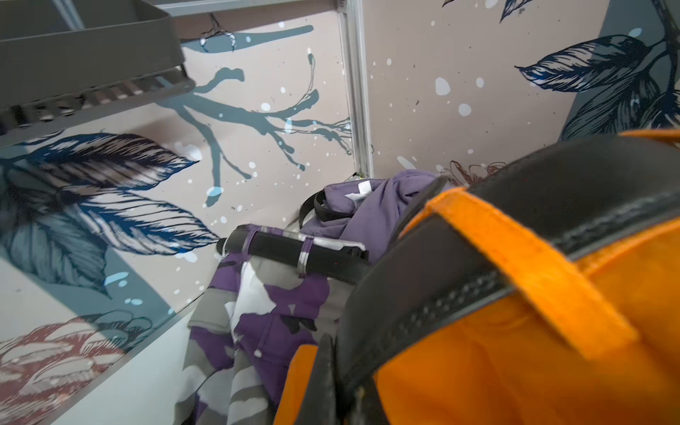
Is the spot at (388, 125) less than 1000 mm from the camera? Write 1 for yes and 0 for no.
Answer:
1
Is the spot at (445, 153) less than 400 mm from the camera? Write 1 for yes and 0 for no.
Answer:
0
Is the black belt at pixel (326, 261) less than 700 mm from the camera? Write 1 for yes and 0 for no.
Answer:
1
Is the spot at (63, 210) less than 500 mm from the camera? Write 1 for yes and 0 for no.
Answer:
1
